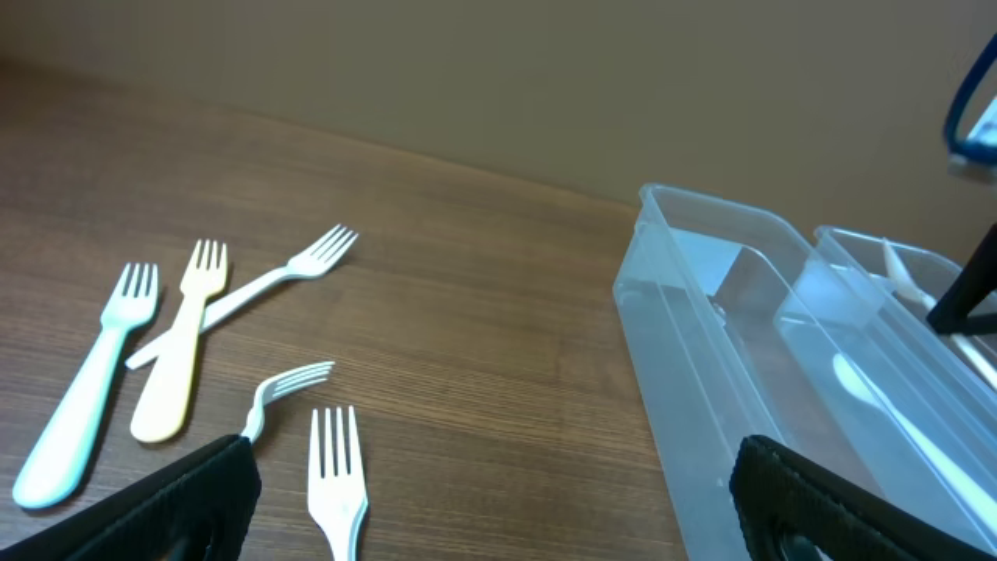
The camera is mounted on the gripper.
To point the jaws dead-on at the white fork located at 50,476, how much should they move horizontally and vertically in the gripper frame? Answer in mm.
190 millimetres left; 95 millimetres down.
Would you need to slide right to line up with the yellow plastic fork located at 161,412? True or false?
False.
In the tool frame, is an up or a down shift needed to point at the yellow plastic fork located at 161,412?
Down.
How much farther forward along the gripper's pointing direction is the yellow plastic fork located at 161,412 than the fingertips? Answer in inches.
Approx. 5 inches.
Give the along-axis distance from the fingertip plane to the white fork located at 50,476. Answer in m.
Approx. 0.08 metres.
